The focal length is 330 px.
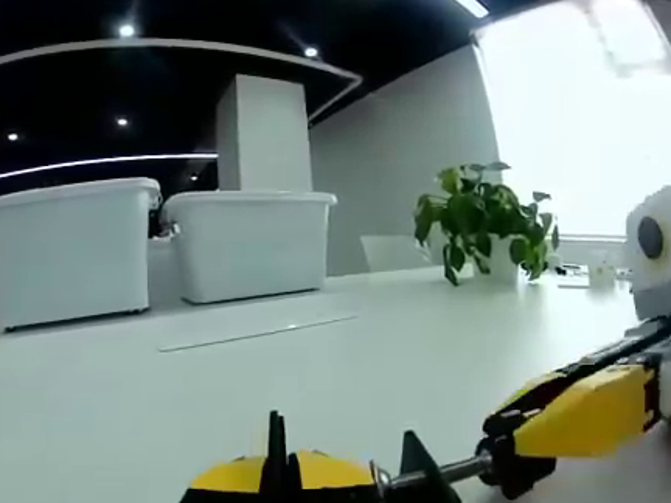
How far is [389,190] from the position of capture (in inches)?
138.90

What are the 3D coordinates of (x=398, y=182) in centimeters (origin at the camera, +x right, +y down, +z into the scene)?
(67.6, -73.6, 339.4)

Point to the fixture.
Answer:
(559, 424)

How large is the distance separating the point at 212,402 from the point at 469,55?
3241 mm

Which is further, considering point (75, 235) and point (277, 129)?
point (277, 129)

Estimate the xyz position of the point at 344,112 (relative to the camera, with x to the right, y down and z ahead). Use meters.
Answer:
(0.165, -1.841, 4.080)

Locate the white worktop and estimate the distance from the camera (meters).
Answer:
[86, 415], 0.164 meters

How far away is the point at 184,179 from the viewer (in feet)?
16.801

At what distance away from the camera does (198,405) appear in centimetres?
20.1

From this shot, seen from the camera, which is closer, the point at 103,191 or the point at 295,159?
the point at 103,191

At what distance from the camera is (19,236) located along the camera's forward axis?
40.7 centimetres

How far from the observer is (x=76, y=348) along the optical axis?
32.3 centimetres

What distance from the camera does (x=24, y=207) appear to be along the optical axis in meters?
0.406

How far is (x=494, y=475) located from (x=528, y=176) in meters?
2.655

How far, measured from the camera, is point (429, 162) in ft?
9.932

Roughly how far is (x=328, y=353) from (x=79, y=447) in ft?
0.806

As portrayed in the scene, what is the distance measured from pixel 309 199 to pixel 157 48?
295.4 centimetres

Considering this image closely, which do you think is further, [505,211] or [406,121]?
[406,121]

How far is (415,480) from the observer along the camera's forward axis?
0.083m
